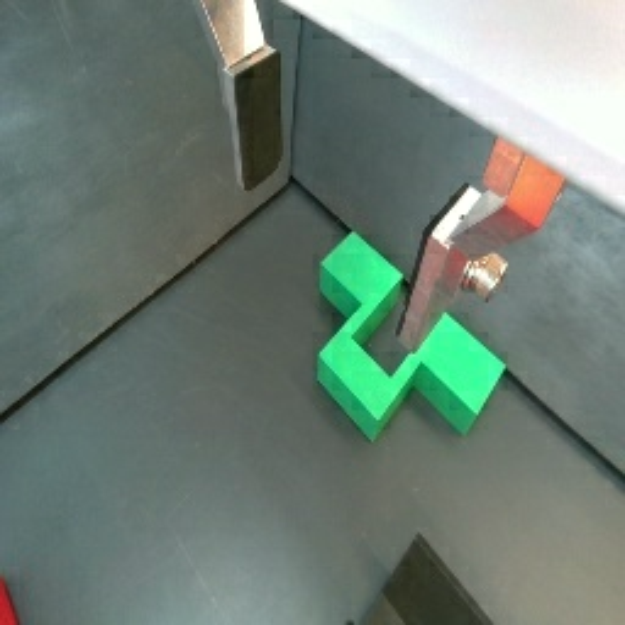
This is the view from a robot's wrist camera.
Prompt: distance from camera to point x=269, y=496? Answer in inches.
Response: Its depth is about 11.1 in.

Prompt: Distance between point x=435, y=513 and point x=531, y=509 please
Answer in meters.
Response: About 0.071 m apart.

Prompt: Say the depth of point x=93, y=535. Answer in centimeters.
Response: I'd say 27.0 cm.

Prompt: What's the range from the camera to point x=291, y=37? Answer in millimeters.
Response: I'd say 424 mm.

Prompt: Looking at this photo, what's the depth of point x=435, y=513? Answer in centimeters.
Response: It's roughly 27.7 cm from the lens.

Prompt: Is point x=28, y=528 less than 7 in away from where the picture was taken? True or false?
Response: False.

